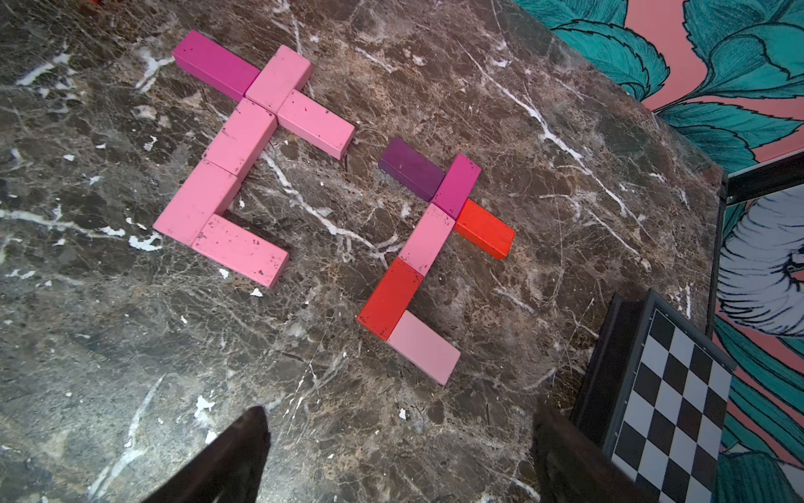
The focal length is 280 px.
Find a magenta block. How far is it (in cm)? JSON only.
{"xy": [204, 60], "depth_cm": 23.3}
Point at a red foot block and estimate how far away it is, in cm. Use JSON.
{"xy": [392, 296], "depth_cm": 23.8}
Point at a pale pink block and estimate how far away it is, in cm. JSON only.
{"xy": [420, 344], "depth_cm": 23.6}
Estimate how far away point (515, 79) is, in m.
0.345
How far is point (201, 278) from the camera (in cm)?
21.5
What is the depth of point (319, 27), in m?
0.285
